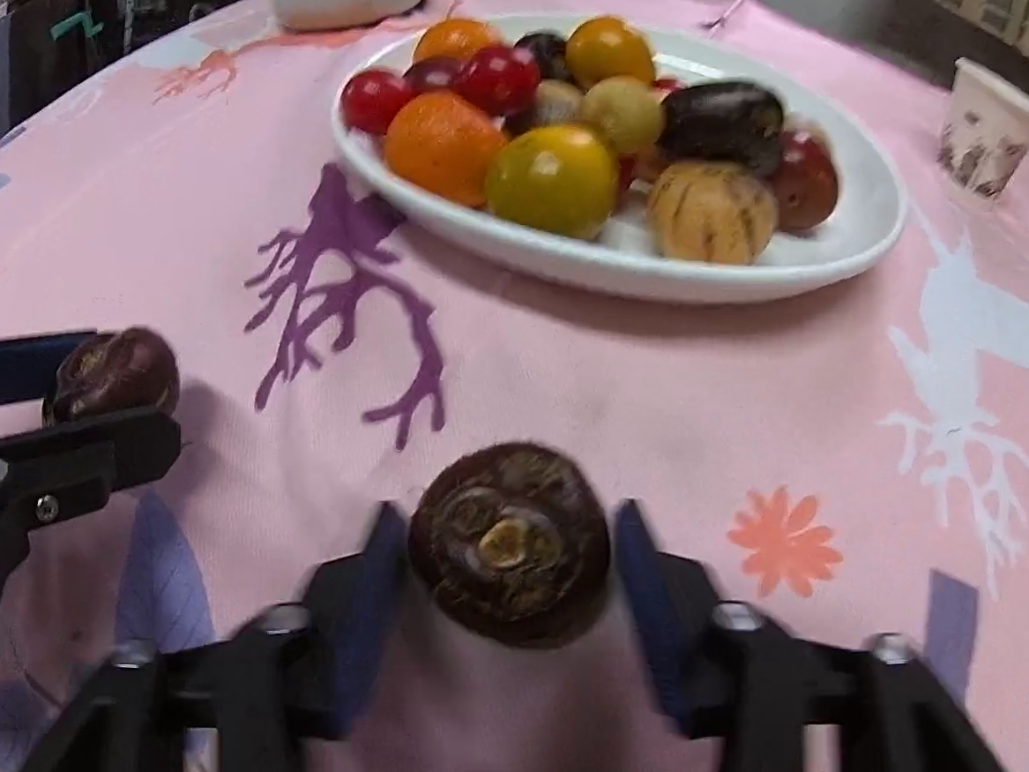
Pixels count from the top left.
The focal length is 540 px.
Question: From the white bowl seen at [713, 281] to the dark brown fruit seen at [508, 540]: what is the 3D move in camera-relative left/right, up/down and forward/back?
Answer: left by 53 millimetres, down by 58 millimetres, back by 29 millimetres

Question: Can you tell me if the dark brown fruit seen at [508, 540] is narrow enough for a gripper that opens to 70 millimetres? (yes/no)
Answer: yes

